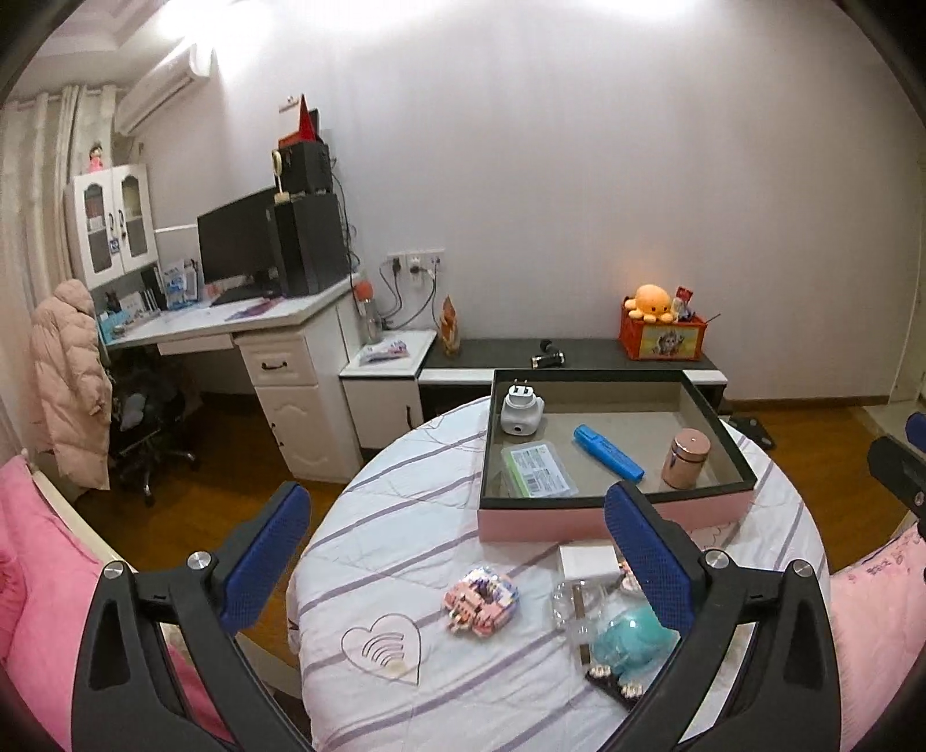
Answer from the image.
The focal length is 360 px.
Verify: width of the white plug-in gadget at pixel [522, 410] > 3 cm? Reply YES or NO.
YES
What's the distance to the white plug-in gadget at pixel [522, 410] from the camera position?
42 cm, roughly.
